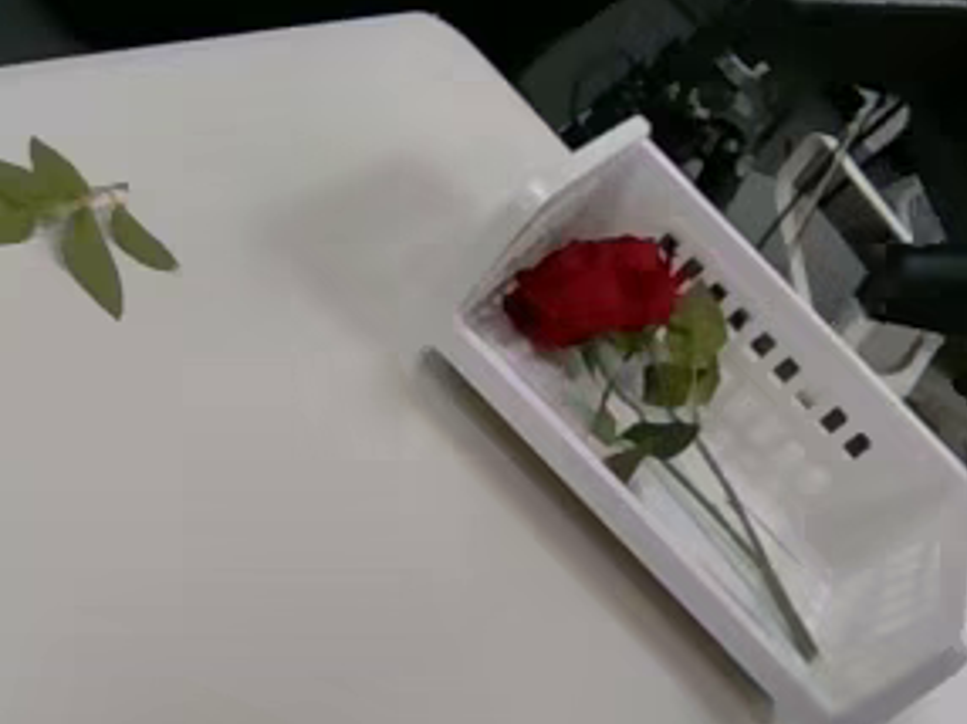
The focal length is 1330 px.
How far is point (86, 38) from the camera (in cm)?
222.1
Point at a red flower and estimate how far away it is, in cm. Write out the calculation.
Position in the image: (596, 285)
Opposite edges: (506, 309), (681, 270)
Size in the image = sqrt((681 - 506)^2 + (309 - 270)^2) = 179 px
Real size: about 12.1 cm
Distance from the camera = focal length * real size / size in the image = 1330 * 12.1 / 179 = 89.9 cm
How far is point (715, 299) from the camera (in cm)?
97.3
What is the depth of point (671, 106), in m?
1.265
